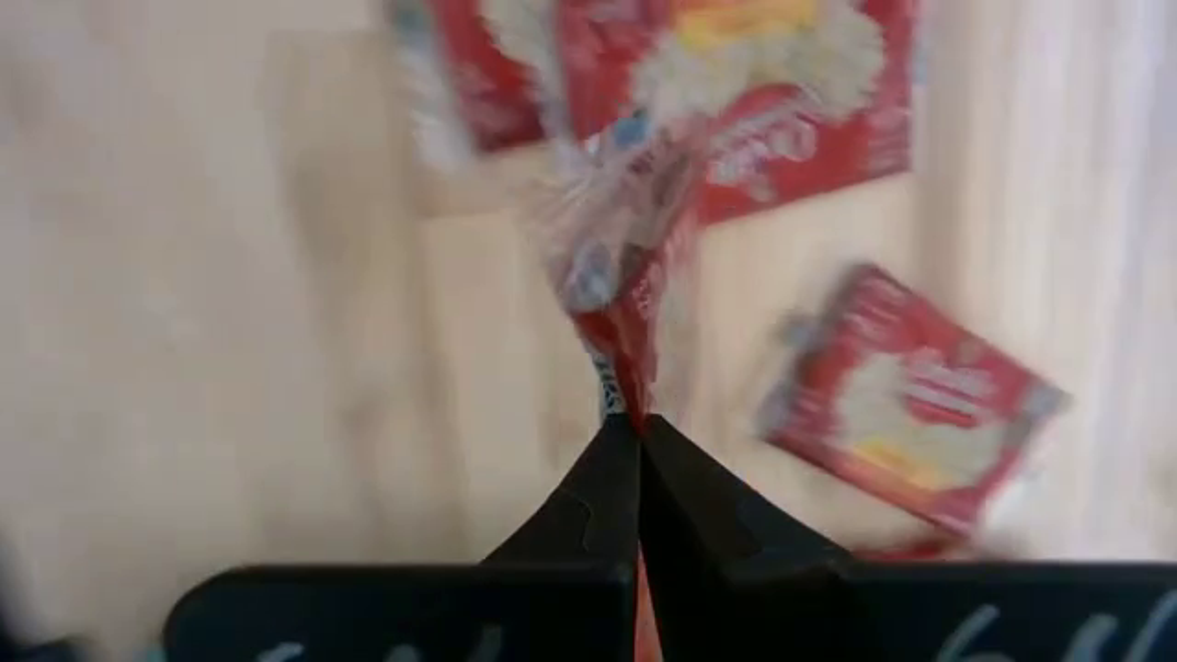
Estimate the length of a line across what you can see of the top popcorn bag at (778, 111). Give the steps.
Physical span ≈ 15.8 cm
Edges: (567, 111), (909, 111)
Span in the image = 909 − 567 = 342 px
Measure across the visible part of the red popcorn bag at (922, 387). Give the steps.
Physical span ≈ 10.7 cm
Edges: (857, 485), (963, 328)
Span in the image = √((963 − 857)² + (485 − 328)²) = 189 px
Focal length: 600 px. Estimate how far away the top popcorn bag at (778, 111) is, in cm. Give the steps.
Depth = focal length × physical span / span in the image = 600 × 15.8 / 342 = 27.7 cm
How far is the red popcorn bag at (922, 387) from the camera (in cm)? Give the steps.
Depth = focal length × physical span / span in the image = 600 × 10.7 / 189 = 34.0 cm
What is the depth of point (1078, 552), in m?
0.393
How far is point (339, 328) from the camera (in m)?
0.266
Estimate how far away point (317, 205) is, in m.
0.253
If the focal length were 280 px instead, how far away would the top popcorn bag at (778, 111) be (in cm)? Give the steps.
Depth = focal length × physical span / span in the image = 280 × 15.8 / 342 = 12.9 cm
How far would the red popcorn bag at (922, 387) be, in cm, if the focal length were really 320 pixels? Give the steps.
Depth = focal length × physical span / span in the image = 320 × 10.7 / 189 = 18.1 cm
